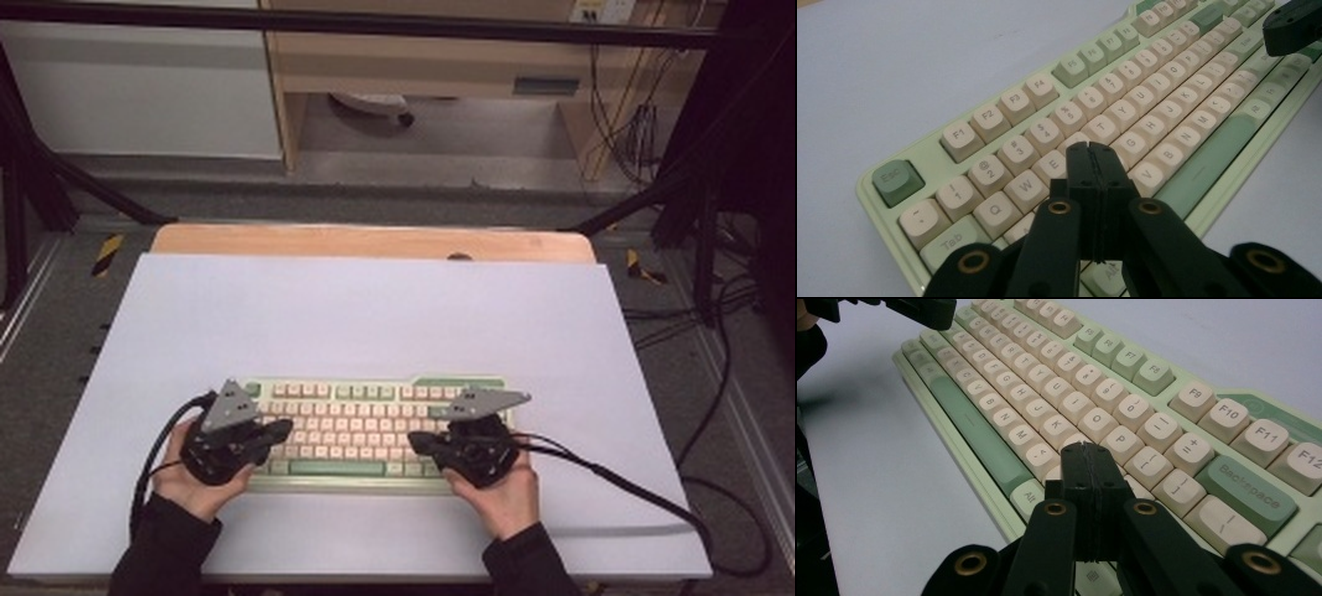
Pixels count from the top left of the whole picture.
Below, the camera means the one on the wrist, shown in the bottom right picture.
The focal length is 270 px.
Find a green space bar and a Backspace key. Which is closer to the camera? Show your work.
Green space bar: pixel (966, 421), depth ≈ 17.3 cm
Backspace key: pixel (1245, 485), depth ≈ 11.6 cm
Depths: 11.6 < 17.3
Closer to the camera: Backspace key
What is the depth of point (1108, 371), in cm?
17.5
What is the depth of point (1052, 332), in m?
0.210
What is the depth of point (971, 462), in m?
0.160
